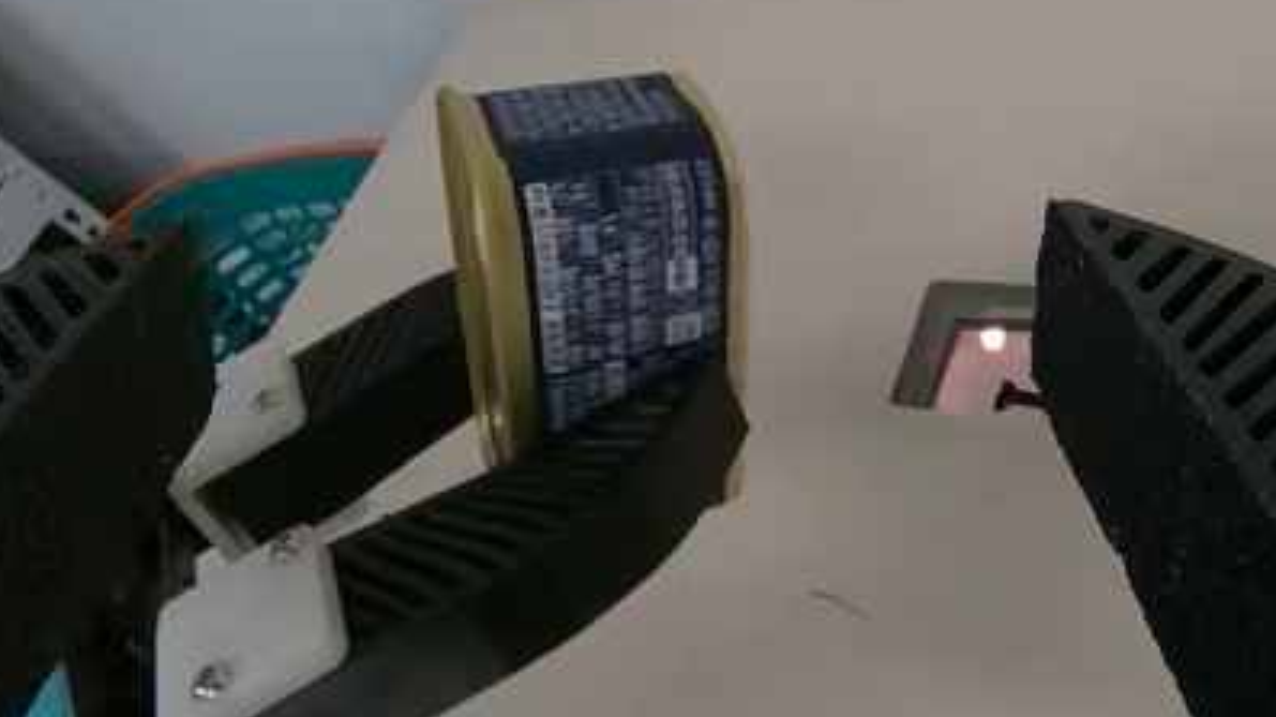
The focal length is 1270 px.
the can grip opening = 5.2 centimeters.
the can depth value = 21.9 centimeters.
